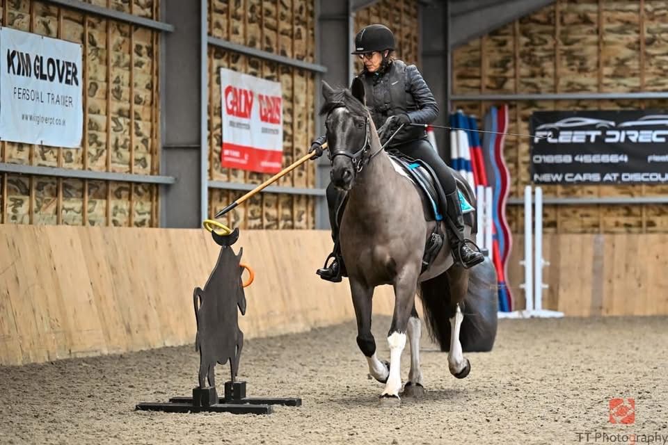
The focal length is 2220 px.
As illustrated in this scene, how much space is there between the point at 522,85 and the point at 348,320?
9.94m

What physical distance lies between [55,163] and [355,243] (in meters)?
7.75

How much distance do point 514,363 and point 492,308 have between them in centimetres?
235

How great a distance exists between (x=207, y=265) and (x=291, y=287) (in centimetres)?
323

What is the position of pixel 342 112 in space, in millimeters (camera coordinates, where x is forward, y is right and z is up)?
(12797, 46, 637)

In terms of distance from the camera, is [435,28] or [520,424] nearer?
[520,424]

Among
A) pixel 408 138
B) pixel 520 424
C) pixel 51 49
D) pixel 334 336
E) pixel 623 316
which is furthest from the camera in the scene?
pixel 623 316

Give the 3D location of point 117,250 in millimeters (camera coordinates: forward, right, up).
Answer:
(19969, -1946, -254)

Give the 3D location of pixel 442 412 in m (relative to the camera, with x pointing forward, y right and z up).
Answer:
(13.16, 0.64, -1.13)

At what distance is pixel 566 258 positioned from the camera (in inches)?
1391

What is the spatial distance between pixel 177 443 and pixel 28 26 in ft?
32.5

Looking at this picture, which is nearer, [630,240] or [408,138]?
[408,138]

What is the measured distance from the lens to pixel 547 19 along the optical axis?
122 feet

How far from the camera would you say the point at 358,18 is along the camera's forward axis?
33.2 metres

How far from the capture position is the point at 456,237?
15.2 m

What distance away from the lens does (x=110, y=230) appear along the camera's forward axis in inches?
787

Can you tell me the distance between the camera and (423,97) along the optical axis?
14.6m

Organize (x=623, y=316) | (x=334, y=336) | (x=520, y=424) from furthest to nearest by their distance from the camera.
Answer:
(x=623, y=316), (x=334, y=336), (x=520, y=424)

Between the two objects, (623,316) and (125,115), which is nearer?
(125,115)

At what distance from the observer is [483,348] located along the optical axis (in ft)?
72.2

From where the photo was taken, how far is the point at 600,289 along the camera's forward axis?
35.2m

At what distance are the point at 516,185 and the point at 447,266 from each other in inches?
845

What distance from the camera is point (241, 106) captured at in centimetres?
2716
